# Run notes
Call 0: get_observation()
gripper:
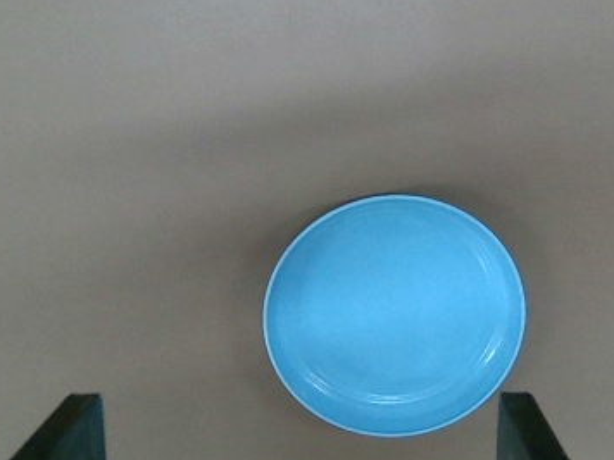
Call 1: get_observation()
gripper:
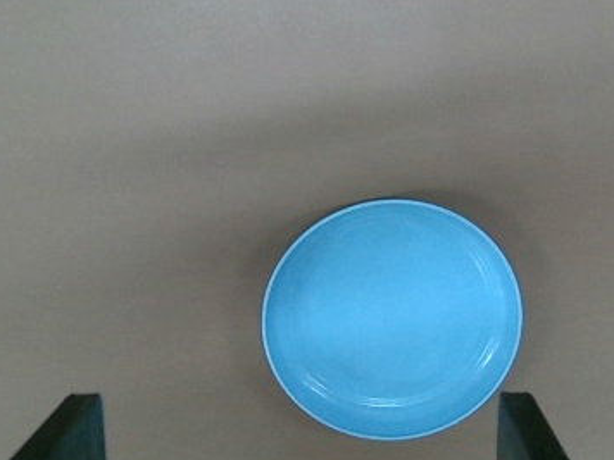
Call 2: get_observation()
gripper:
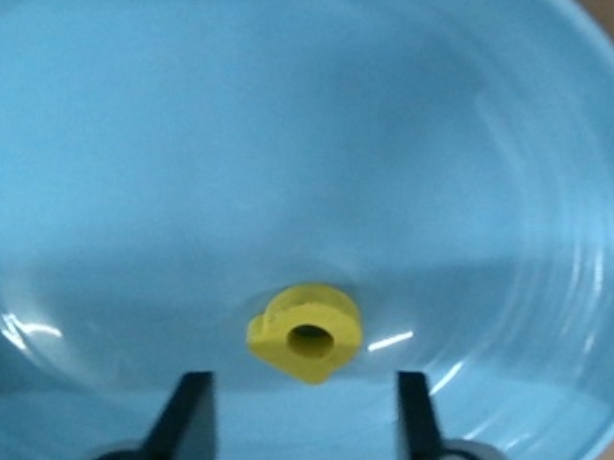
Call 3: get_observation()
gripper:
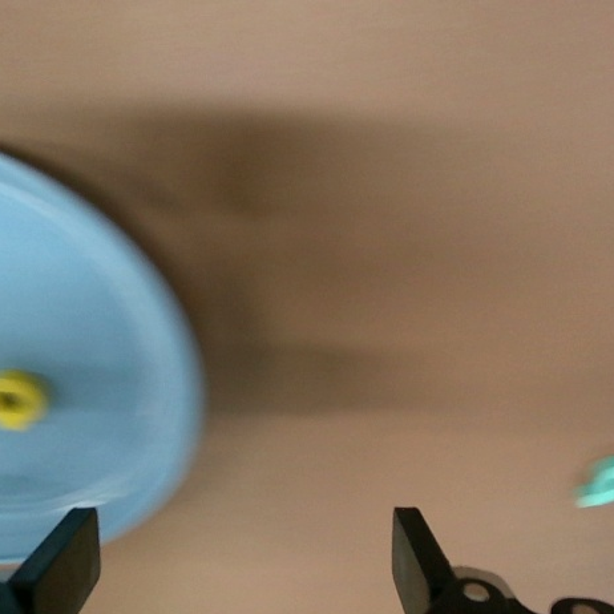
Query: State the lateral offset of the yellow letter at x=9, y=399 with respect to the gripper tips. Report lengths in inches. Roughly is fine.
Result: 4 to the left
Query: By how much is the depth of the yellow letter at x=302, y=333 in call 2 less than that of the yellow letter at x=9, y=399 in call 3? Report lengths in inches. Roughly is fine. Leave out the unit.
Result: 2
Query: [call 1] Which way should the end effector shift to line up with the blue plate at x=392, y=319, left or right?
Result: right
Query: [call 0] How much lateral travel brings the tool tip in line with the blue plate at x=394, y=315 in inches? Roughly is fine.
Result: 2 to the right
